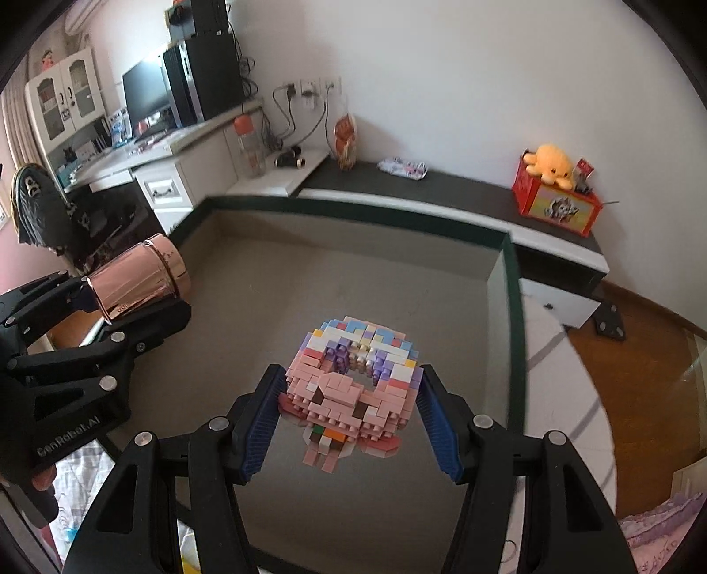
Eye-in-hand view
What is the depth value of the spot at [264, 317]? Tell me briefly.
Looks like 0.206 m.
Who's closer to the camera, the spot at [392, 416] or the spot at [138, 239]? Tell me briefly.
Closer: the spot at [392, 416]
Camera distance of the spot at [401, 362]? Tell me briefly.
Close to 0.103 m.
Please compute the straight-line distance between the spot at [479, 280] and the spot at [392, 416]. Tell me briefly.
About 0.169 m apart.
